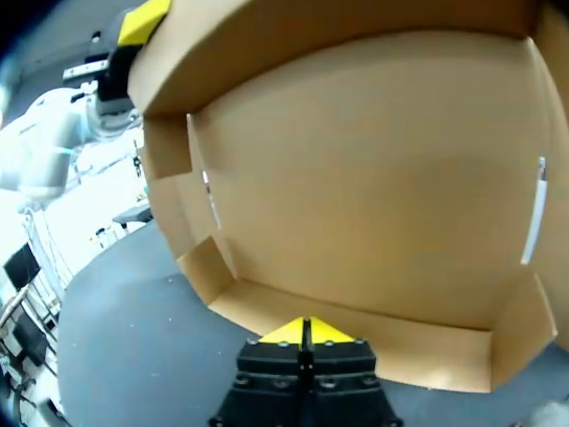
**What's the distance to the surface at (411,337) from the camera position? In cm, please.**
8.5 centimeters

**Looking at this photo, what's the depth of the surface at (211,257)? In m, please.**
0.162 meters

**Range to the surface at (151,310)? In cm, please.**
16.4 centimeters

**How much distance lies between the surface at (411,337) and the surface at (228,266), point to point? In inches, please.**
5.8 inches

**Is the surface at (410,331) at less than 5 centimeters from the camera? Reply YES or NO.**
NO

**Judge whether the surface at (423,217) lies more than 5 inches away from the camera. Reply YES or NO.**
NO

